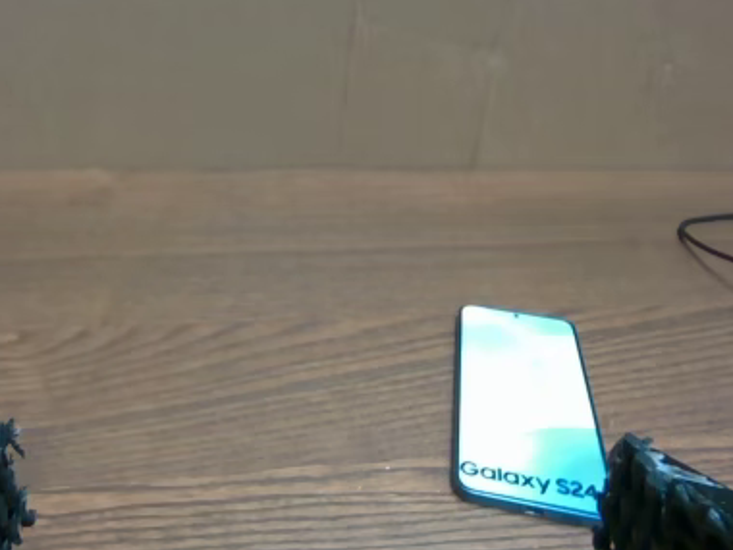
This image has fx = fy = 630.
| point (620,105) depth (from camera) | 671 mm. |
| point (564,236) depth (from camera) | 551 mm. |
| point (541,296) depth (from camera) | 464 mm. |
